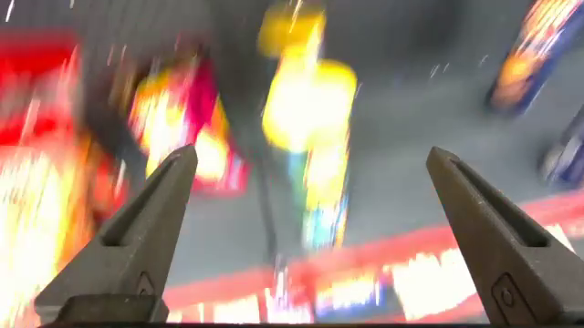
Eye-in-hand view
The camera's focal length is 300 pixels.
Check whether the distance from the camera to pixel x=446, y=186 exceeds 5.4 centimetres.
Yep.
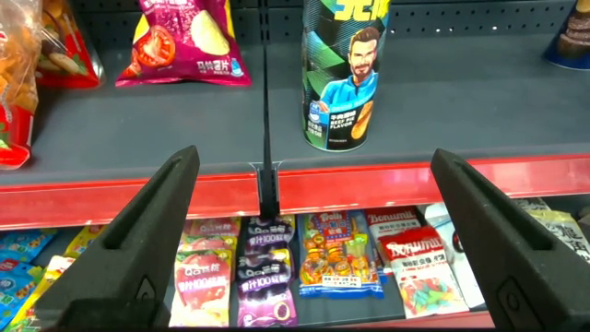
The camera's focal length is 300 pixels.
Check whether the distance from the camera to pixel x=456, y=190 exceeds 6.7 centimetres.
Yep.
